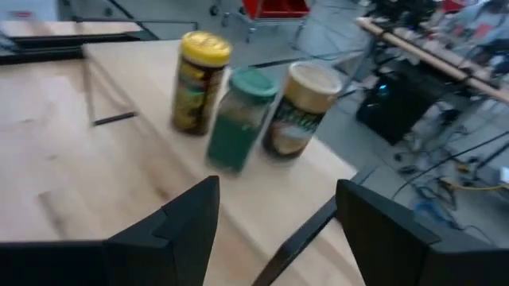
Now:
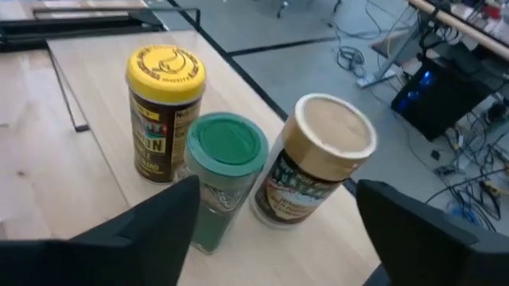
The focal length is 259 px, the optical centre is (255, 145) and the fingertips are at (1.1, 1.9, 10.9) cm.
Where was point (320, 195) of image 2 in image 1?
[310, 126]
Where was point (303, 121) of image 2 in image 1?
[295, 72]
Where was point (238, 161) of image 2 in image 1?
[262, 86]
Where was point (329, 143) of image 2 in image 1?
[312, 84]
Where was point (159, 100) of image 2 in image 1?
[204, 63]
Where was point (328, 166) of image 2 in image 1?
[312, 101]
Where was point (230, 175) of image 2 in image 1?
[259, 95]
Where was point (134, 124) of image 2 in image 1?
[177, 89]
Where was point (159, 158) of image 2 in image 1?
[196, 111]
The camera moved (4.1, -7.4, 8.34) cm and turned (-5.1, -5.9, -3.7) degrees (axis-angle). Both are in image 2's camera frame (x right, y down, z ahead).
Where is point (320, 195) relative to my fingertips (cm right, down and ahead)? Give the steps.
Same point in image 1: (310, 126)
Lens distortion: small
With the camera's turn undone = (310, 126) rotated by (5.1, 5.9, 3.7) degrees = (341, 106)
Parallax in y = 106 - 195 = -89 px
Pixels from centre = 106 - 145 = -39 px
Depth = (focal length · move down - pixels from centre · move ahead) / parallax = (259 · (-7.4) - (-39) · 8.34) / (-89) = (-1916.6 - (-325.26)) / (-89) = -1591.34 / (-89) = 17.9 cm
Right of the camera = (x - centre x) · depth / focal length = (320 - 255) · 17.9 / 259 = 4.5 cm
Down from the camera = (y - centre y) · depth / focal length = (195 - 145) · 17.9 / 259 = 3.5 cm
Offset = (right, down, depth) - fingertips = (4.5, 3.5, 17.9) - (1.1, 1.9, 10.9) = (3.4, 1.6, 7.0) cm
Between the fingers? no
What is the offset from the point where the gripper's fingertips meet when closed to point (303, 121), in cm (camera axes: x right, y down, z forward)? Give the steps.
Same point in image 1: (295, 72)
Lens distortion: small
With the camera's turn undone = (295, 72) rotated by (5.1, 5.9, 3.7) degrees = (330, 48)
Parallax in y = 48 - 121 = -73 px
Pixels from centre = 48 - 145 = -97 px
Depth = (focal length · move down - pixels from centre · move ahead) / parallax = (259 · (-7.4) - (-97) · 8.34) / (-73) = (-1916.6 - (-808.98)) / (-73) = -1107.62 / (-73) = 15.2 cm
Right of the camera = (x - centre x) · depth / focal length = (303 - 255) · 15.2 / 259 = 2.8 cm
Down from the camera = (y - centre y) · depth / focal length = (121 - 145) · 15.2 / 259 = -1.4 cm
Offset = (right, down, depth) - fingertips = (2.8, -1.4, 15.2) - (1.1, 1.9, 10.9) = (1.7, -3.3, 4.3) cm
Between the fingers? no
